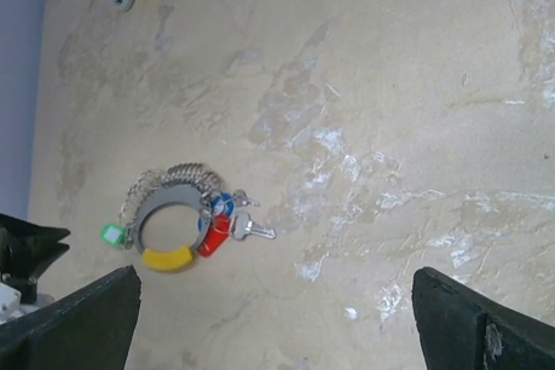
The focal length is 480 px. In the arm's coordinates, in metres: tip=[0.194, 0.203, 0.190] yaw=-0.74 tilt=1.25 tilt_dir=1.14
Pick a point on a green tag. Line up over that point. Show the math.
Green tag: pixel (114, 233)
Going straight down, the gripper lands at: (481, 310)
Gap right in the picture ≈ -0.391 m
Gap up in the picture ≈ 0.105 m
Picture right, in the arm's axes = (cos(yaw), sin(yaw)) = (cos(-0.74), sin(-0.74)) = (0.738, -0.674)
Picture up, in the arm's axes = (-sin(yaw), cos(yaw)) = (0.674, 0.738)
Move = gap right · picture right + gap up · picture up = -0.391 · (0.738, -0.674) + 0.105 · (0.674, 0.738) = (-0.218, 0.341) m
Goal = tip + move = (0.194, 0.203) + (-0.218, 0.341) = (-0.024, 0.544) m
Length of the move = √((-0.218)² + 0.341²) = 0.405 m
Lined up before the move (within 0.02 m)? 0.405 ≥ 0.02, so no
